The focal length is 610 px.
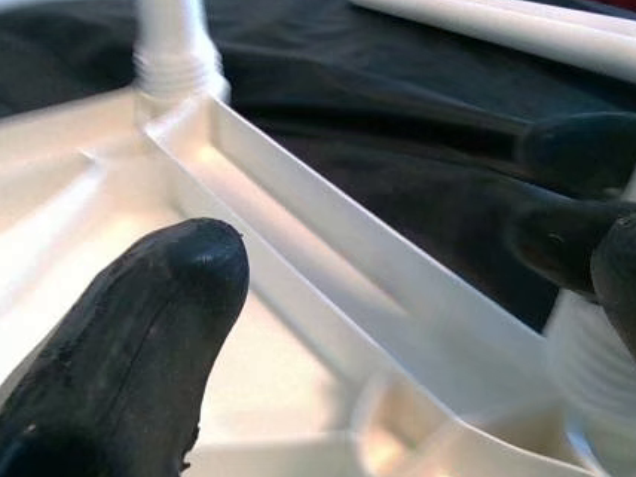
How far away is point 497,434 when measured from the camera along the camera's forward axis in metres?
0.195

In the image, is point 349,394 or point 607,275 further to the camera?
point 349,394

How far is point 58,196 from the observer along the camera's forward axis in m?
0.312

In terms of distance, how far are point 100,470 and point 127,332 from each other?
0.56 inches

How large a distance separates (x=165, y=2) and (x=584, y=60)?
0.974 feet

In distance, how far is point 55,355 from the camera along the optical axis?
2.59 inches

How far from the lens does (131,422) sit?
0.223ft

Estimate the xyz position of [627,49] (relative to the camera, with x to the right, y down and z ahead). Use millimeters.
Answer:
(214, -130, 393)

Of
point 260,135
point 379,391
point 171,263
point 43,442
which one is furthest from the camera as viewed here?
point 260,135

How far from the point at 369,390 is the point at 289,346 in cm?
4.1

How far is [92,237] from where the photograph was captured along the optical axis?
0.980 ft

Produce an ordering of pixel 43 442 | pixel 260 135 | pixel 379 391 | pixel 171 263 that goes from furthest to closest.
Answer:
pixel 260 135, pixel 379 391, pixel 171 263, pixel 43 442

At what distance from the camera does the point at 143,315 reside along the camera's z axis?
73mm

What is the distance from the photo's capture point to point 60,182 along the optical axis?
1.056 feet

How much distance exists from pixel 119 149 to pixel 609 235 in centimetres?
30.3

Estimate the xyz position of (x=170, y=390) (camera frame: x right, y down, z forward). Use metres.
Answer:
(-0.018, 0.018, 0.075)

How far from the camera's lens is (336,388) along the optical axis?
8.94 inches

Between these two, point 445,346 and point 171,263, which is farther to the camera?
point 445,346

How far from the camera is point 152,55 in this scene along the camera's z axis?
0.319m

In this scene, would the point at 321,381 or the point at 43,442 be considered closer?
the point at 43,442

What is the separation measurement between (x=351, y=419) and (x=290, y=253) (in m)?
0.096

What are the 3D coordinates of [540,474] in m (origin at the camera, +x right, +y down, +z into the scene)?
(0.067, 0.071, 0.179)
